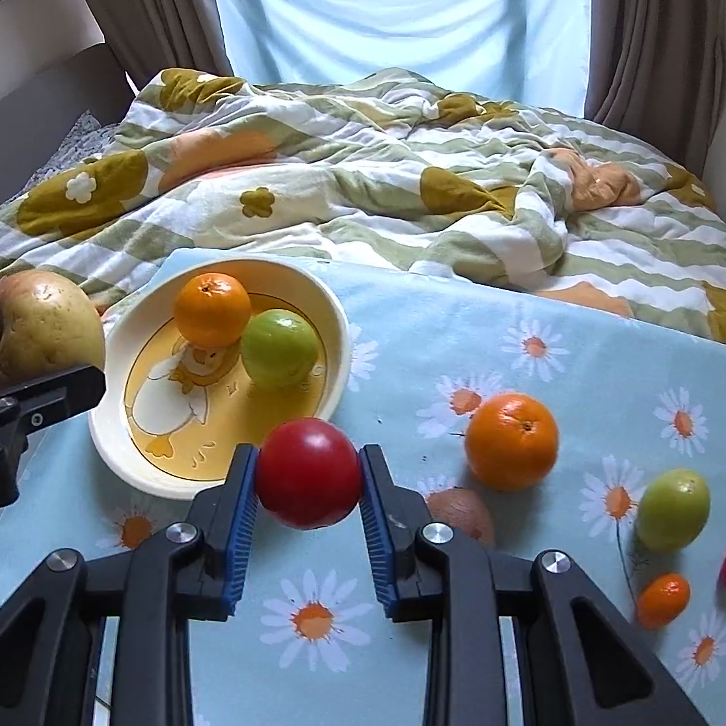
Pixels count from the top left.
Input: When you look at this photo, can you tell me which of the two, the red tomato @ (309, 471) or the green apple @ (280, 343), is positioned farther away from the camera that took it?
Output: The green apple.
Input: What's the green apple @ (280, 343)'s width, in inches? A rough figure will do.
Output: About 2 inches.
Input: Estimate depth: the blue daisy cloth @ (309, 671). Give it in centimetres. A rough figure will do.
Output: About 18 centimetres.
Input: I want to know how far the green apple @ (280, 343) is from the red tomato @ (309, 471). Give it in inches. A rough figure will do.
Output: About 6 inches.
